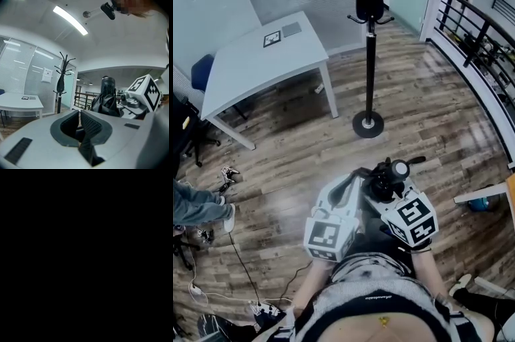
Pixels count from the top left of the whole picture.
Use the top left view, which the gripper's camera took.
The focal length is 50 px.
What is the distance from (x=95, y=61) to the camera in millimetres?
2257

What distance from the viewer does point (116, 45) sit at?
5.608 ft

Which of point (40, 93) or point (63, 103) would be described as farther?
point (63, 103)

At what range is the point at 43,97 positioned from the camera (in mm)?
1356

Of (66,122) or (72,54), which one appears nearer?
(66,122)

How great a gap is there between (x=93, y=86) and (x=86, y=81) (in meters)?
0.87

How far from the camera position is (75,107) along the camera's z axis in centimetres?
265.1

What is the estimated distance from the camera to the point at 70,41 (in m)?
2.09

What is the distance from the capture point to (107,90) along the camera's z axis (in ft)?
0.41

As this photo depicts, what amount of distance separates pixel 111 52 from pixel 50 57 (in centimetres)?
249.2

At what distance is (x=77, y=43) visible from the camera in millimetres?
2244

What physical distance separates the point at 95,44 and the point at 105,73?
7.371 feet

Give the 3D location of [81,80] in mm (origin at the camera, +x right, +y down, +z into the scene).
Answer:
(-338, -453, 5411)

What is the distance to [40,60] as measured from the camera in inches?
47.56

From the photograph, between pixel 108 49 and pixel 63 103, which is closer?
pixel 108 49

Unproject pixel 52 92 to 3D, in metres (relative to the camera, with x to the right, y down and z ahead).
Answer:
(-1.191, 0.326, 1.653)

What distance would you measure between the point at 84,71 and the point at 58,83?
6.631 ft
